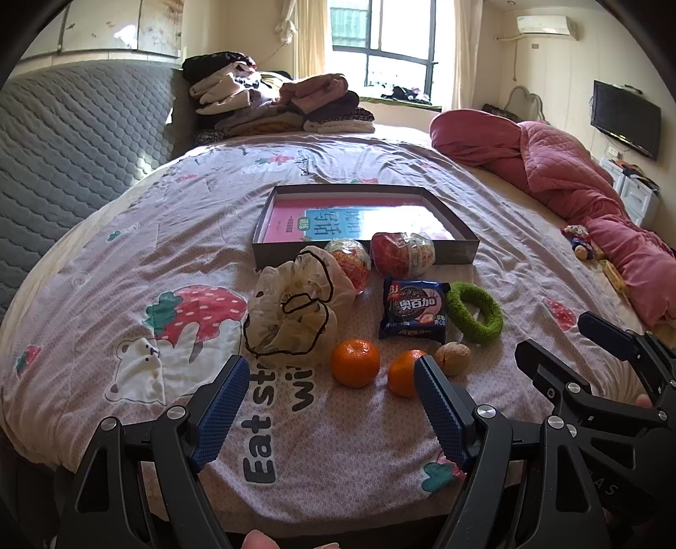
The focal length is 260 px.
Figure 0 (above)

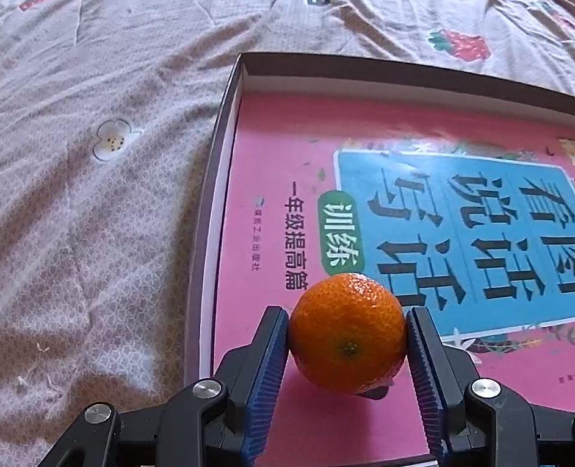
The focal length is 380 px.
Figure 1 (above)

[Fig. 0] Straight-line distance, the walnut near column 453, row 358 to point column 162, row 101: 142cm.
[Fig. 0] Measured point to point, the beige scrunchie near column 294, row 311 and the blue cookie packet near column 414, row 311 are 11cm apart.
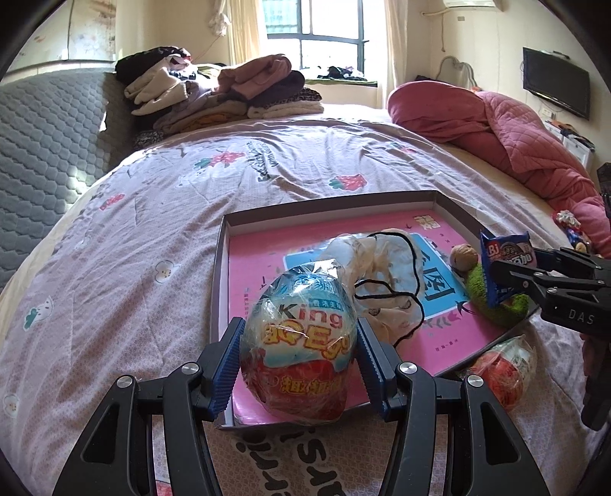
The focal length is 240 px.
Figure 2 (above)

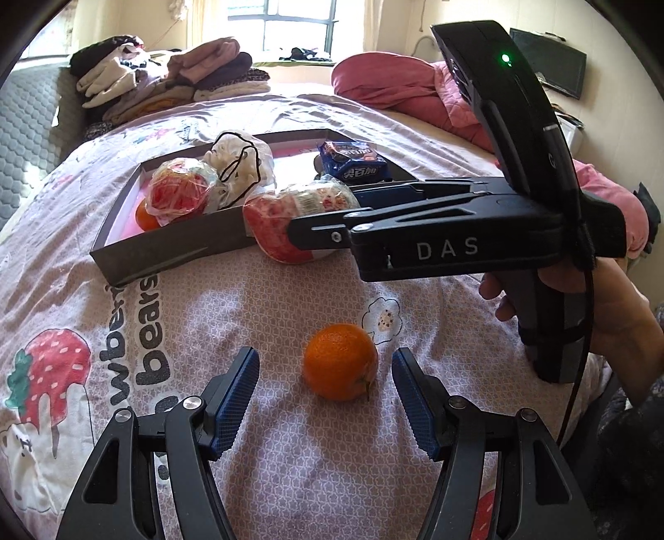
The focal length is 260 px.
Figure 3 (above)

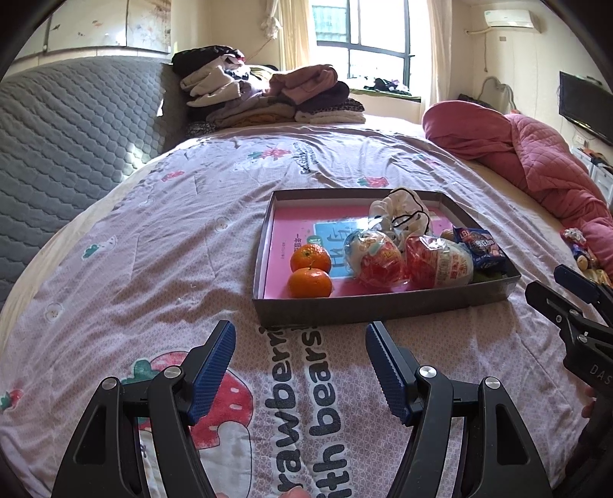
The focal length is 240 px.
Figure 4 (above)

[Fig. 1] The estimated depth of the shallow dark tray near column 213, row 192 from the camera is 17cm.
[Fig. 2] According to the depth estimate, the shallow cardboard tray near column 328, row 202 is 28cm from the camera.
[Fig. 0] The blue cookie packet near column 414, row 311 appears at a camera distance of 23cm.
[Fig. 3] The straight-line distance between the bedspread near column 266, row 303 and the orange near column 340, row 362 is 6cm.
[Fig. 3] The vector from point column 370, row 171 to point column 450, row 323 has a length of 16cm.
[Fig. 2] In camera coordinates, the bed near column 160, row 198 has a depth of 36cm.
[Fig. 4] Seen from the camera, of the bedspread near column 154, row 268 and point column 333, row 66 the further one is point column 333, row 66.
